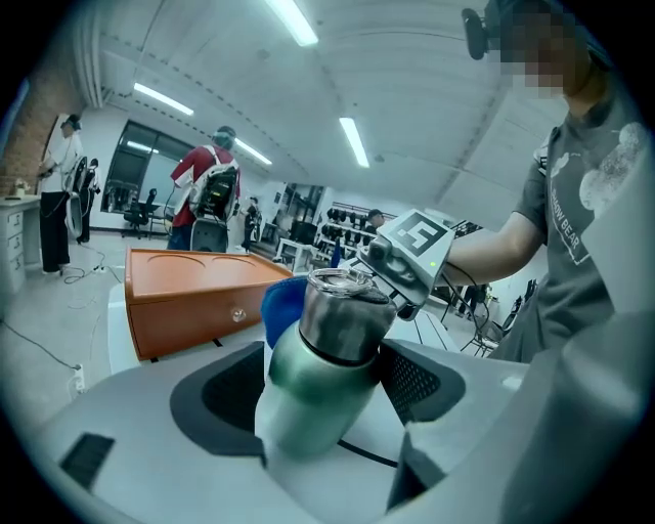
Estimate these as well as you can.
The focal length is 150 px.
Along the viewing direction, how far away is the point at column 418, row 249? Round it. About 15 centimetres.
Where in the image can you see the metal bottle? column 329, row 348
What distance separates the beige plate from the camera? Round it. No beige plate in view, so I can't say.
